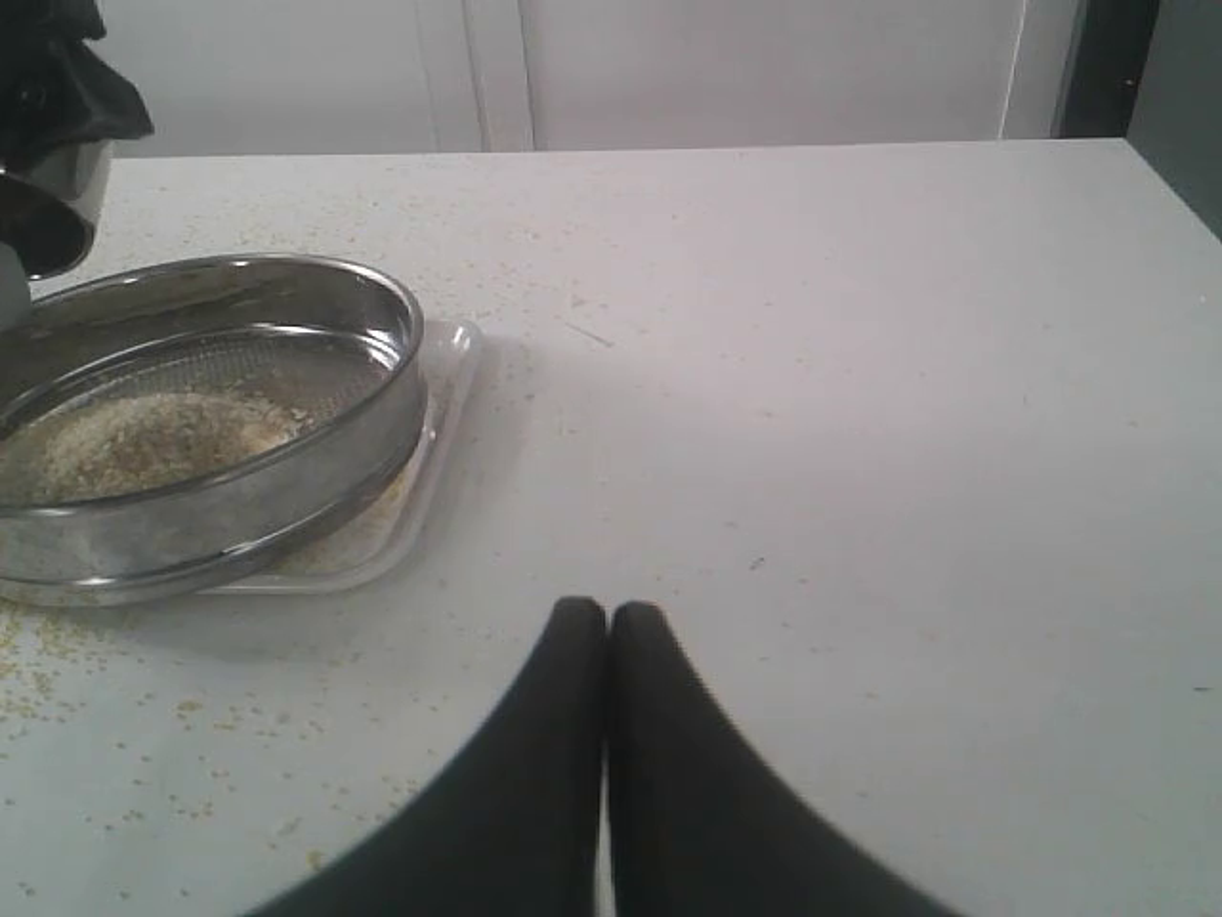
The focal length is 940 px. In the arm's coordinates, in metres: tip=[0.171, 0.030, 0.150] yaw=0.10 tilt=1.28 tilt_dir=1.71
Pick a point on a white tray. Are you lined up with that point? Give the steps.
White tray: pixel (443, 409)
Spot straight below the gripper: below the image
Gap right in the image ≈ -0.092 m
Gap up in the image ≈ 0.276 m
Image right, in the arm's axes = (cos(yaw), sin(yaw)) = (cos(0.10), sin(0.10)) = (0.995, 0.100)
Image up, in the arm's axes = (-sin(yaw), cos(yaw)) = (-0.100, 0.995)
Move = gap right × image right + gap up × image up = -0.092 × (0.995, 0.100) + 0.276 × (-0.100, 0.995) = (-0.119, 0.265) m
New position = tip + move = (0.171, 0.030) + (-0.119, 0.265) = (0.052, 0.295) m
Distance to move = √((-0.119)² + 0.265²) = 0.290 m
Lined up (within 0.02 m)? 0.290 ≥ 0.02, so no
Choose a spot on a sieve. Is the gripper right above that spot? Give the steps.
Sieve: pixel (289, 488)
Spot straight below the gripper: below the image
Gap right in the image ≈ -0.127 m
Gap up in the image ≈ 0.182 m
Image right, in the arm's axes = (cos(yaw), sin(yaw)) = (cos(0.10), sin(0.10)) = (0.995, 0.100)
Image up, in the arm's axes = (-sin(yaw), cos(yaw)) = (-0.100, 0.995)
Move = gap right × image right + gap up × image up = -0.127 × (0.995, 0.100) + 0.182 × (-0.100, 0.995) = (-0.145, 0.168) m
New position = tip + move = (0.171, 0.030) + (-0.145, 0.168) = (0.026, 0.198) m
Distance to move = √((-0.145)² + 0.168²) = 0.222 m
Lined up (within 0.02 m)? 0.222 ≥ 0.02, so no
